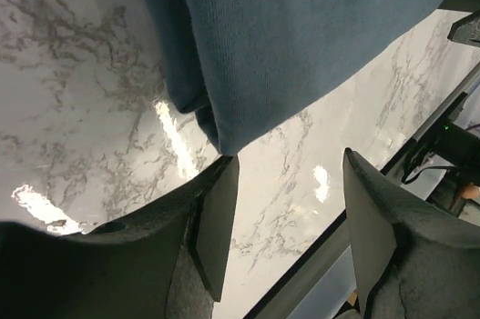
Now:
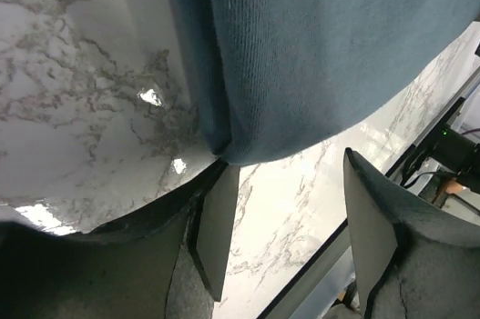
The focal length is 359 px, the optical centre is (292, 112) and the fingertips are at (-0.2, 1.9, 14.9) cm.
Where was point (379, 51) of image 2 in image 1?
[341, 12]
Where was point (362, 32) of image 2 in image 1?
out of view
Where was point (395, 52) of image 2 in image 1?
[359, 15]
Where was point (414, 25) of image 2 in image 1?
out of view
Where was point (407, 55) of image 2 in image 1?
[374, 20]
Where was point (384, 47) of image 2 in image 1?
[346, 9]
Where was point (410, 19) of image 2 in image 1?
out of view
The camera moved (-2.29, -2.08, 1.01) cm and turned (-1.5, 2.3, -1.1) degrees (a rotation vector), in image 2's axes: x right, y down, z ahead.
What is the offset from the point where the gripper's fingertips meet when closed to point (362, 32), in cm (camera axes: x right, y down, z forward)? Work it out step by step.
In image 1: out of view, so can't triangulate
Depth ~ 13.1 cm
Right of the camera = (x - centre x) * depth / focal length = (362 - 292) * 13.1 / 359 = 2.6 cm
Down from the camera = (y - centre y) * depth / focal length = (32 - 112) * 13.1 / 359 = -2.9 cm
Offset = (right, down, depth) - fingertips = (2.6, -2.9, 13.1) - (-0.2, 1.9, 14.9) = (2.8, -4.8, -1.8) cm
Between the fingers? no
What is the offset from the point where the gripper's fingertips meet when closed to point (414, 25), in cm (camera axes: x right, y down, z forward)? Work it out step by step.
In image 1: out of view, so can't triangulate
Depth ~ 15.9 cm
Right of the camera = (x - centre x) * depth / focal length = (414 - 292) * 15.9 / 359 = 5.4 cm
Down from the camera = (y - centre y) * depth / focal length = (25 - 112) * 15.9 / 359 = -3.9 cm
Offset = (right, down, depth) - fingertips = (5.4, -3.9, 15.9) - (-0.2, 1.9, 14.9) = (5.6, -5.8, 1.0) cm
Between the fingers? no
